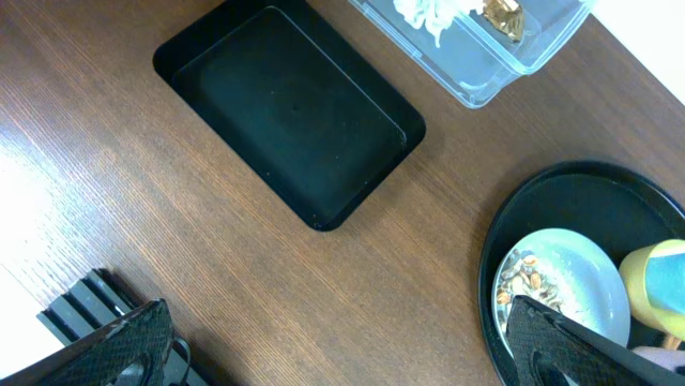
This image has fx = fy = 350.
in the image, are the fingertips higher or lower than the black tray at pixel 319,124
In the image, the fingertips appear lower than the black tray at pixel 319,124.
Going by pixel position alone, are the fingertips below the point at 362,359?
No.
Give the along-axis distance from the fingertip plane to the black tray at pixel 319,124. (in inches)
Looks like 13.5 in.
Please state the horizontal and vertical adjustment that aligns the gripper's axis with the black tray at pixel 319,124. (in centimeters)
It's 2.9 cm to the left and 3.9 cm down.
